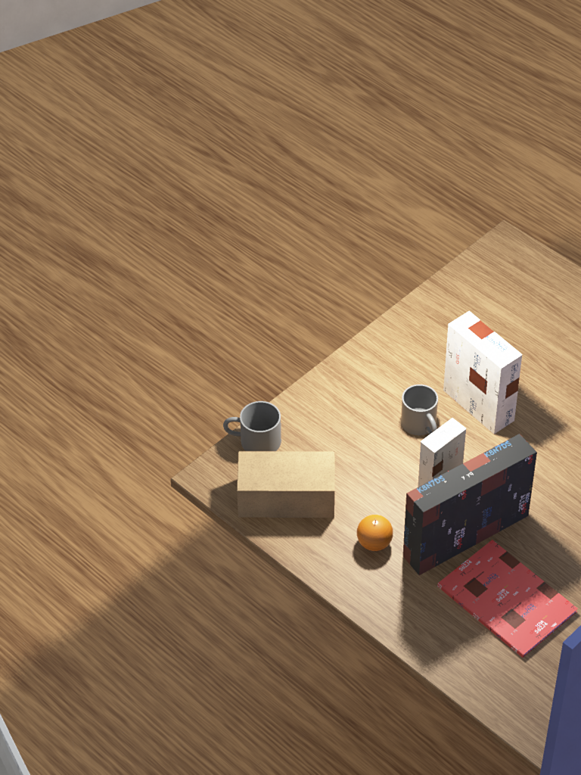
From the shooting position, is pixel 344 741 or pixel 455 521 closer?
pixel 455 521

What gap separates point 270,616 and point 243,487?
0.816 metres

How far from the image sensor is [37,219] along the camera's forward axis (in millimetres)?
5444

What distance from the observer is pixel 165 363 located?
5.067 m

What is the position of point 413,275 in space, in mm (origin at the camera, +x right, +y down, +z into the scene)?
(345, -315, 5278)

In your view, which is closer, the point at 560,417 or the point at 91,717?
the point at 560,417

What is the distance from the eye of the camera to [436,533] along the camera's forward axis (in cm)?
367.4

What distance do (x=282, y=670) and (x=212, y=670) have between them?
164mm

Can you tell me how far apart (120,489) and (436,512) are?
4.481 ft

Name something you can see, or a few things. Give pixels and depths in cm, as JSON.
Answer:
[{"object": "mug", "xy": [419, 409], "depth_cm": 402.7}]

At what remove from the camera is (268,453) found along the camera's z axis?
3.843 m

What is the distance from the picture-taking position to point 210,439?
4.890 meters

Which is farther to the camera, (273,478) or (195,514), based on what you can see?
(195,514)

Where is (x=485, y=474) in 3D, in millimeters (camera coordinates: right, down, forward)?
(378, 169, 3649)

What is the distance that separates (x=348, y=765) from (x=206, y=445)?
39.54 inches

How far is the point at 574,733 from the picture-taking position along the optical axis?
11.133 feet

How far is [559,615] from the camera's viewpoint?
3.665m

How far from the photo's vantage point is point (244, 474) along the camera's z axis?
3.807 m
